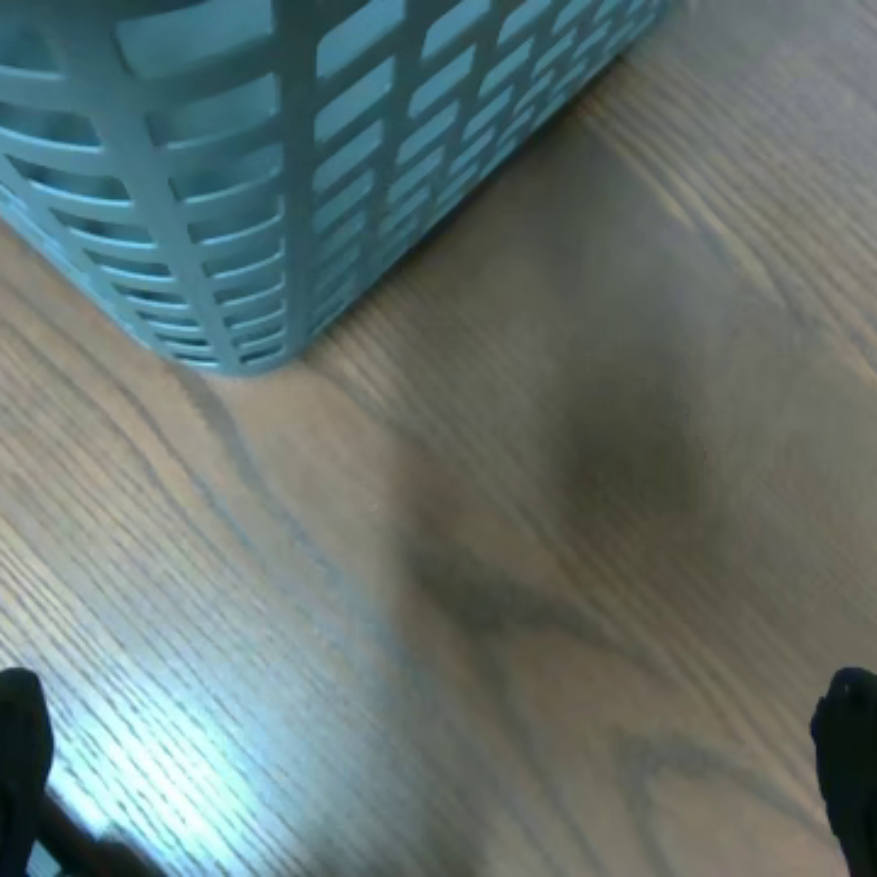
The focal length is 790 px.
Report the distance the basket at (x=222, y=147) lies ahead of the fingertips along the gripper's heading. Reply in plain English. Approximately 10.8 cm.
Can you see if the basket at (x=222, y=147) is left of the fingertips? yes
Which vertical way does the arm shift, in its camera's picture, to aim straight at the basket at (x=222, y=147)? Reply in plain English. It has to go up to point at the basket at (x=222, y=147).
